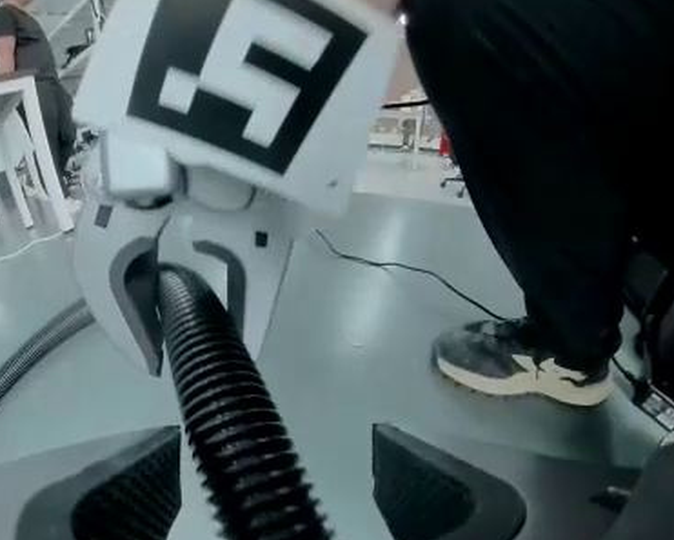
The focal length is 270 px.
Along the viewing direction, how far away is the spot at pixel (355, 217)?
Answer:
100.3 centimeters
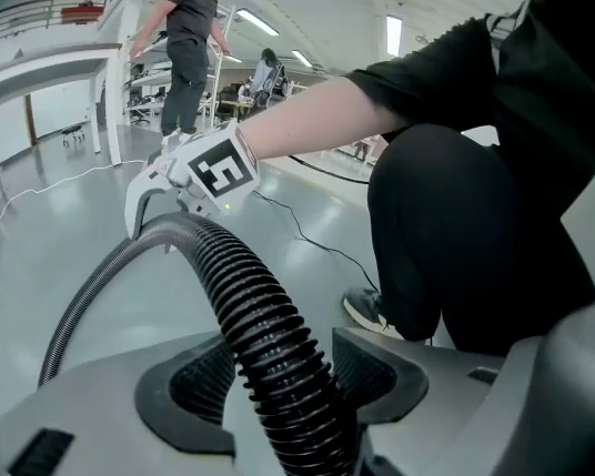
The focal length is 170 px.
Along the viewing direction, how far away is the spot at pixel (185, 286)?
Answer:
37.3 centimeters
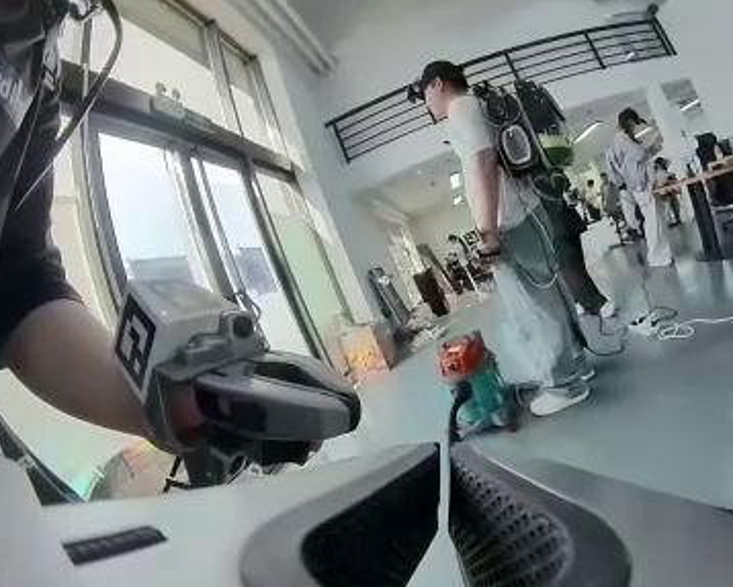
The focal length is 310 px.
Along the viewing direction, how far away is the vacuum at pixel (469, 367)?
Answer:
132.3 centimeters
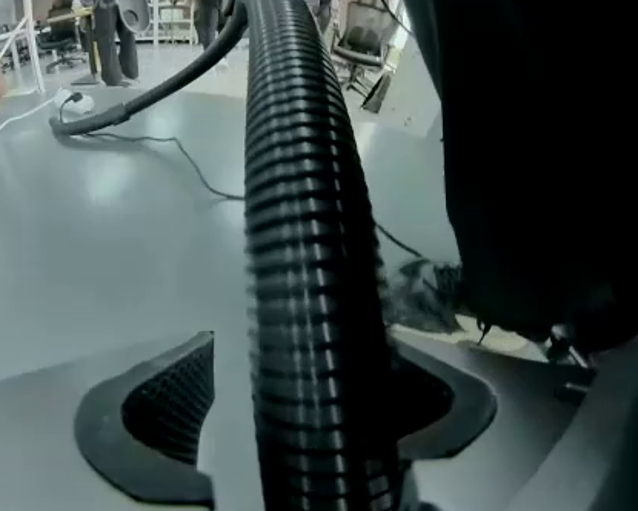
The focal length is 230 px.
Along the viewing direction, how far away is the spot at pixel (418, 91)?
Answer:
136.1 centimeters
